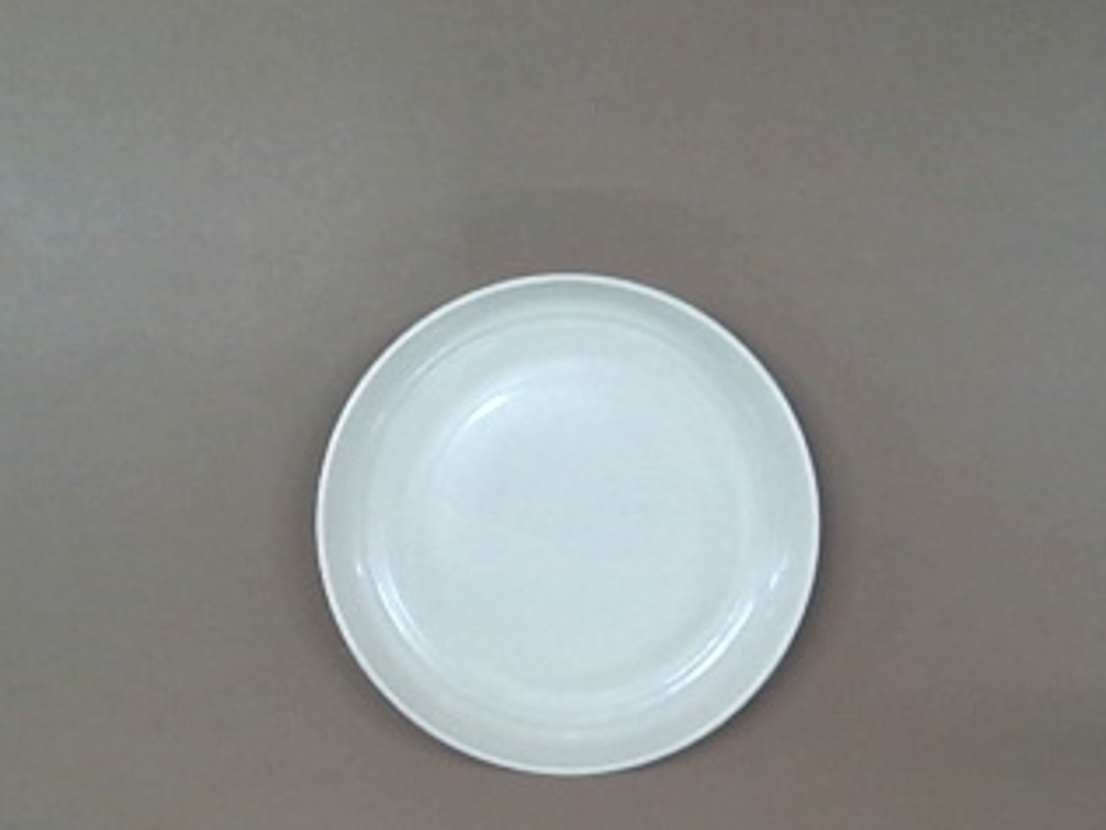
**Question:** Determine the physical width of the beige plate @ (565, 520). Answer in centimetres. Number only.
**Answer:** 20.0

